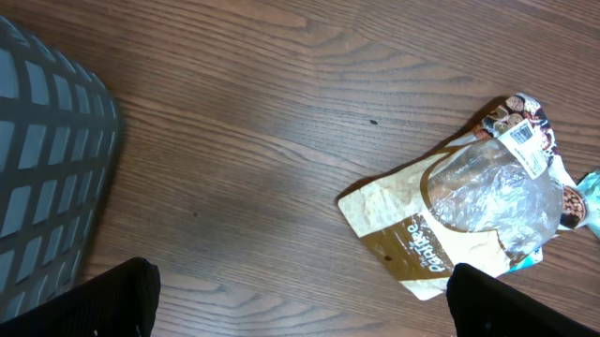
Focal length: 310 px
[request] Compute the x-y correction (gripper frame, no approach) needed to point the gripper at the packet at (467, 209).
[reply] In the gripper's own frame, pointing the fingers straight at the packet at (467, 209) calls for a shift of 6.1 inches to the right and 3.3 inches down.
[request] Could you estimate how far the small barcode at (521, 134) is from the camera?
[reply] Somewhere near 11.2 inches.
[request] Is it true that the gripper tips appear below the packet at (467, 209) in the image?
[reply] Yes.
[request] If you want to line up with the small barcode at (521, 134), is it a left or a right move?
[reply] Right for the small barcode at (521, 134).
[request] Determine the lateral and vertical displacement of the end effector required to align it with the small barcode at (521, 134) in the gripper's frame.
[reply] Go 8.2 inches to the right and 0.9 inches down.
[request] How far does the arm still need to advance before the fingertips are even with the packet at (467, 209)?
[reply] About 6.5 inches.
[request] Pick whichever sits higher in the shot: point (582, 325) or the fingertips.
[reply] In the shot, the fingertips appear higher than point (582, 325).
